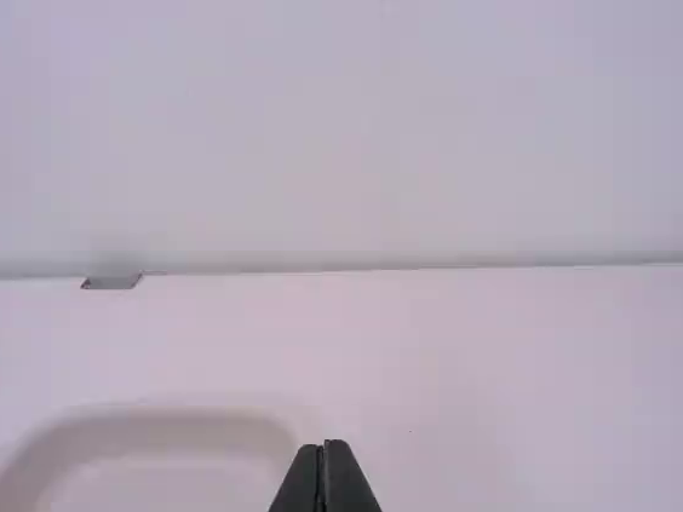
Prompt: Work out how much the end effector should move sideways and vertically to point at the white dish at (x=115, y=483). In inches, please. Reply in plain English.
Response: The sideways and vertical offset from the gripper's axis to the white dish at (x=115, y=483) is 5.6 inches to the left and 7.2 inches down.

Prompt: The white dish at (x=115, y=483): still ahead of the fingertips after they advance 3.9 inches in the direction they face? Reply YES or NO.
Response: YES

